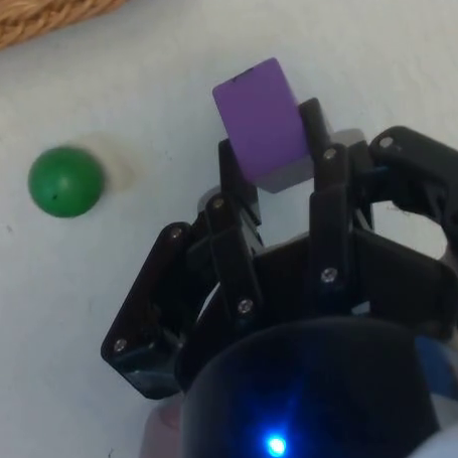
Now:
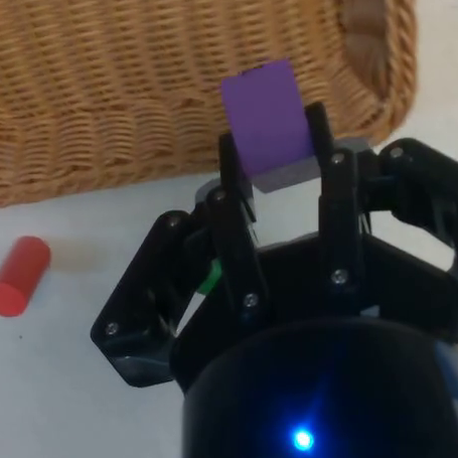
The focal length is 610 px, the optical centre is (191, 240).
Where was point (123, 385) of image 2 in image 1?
[31, 343]
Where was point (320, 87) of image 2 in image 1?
out of view
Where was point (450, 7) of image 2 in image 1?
out of view
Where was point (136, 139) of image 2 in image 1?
out of view
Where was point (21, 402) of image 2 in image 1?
out of view
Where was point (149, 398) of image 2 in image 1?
[62, 354]
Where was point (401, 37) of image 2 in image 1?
out of view
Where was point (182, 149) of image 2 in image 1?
out of view
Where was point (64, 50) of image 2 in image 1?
out of view
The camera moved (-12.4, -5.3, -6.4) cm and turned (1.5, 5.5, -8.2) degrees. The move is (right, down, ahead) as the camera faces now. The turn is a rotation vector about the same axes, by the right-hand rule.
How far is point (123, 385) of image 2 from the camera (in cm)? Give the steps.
Match in image 1: (31, 343)
Lens distortion: small
With the camera's turn undone = (31, 343) rotated by (-1.5, -5.5, 8.2) degrees = (-49, 334)
Parallax in x = -49 - 123 = -172 px
Pixels from centre = -49 - 191 = -240 px
Depth = (focal length * move right - pixels from centre * move ahead) / parallax = (610 * (-12.4) - (-240) * (-6.4)) / (-172) = (-7564 - 1536) / (-172) = -9100 / (-172) = 52.9 cm
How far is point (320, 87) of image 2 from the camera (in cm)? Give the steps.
Match in image 1: out of view, so can't triangulate
Depth by eye ~ 36.7 cm
